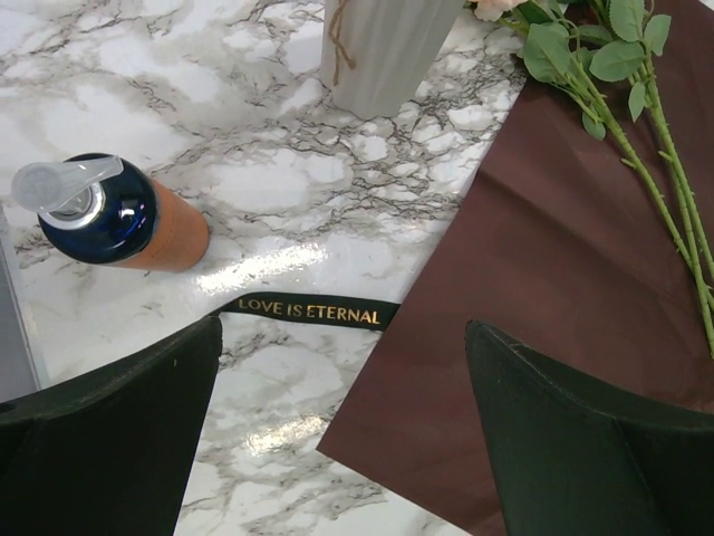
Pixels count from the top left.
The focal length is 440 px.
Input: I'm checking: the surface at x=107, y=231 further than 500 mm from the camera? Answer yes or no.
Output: no
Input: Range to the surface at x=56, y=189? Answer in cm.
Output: 16.8 cm
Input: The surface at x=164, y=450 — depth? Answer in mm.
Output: 107 mm
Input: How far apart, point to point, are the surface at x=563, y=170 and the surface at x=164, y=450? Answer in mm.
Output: 388 mm
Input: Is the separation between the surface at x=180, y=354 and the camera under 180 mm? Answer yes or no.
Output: yes
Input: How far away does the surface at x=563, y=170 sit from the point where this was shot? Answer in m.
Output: 0.388 m
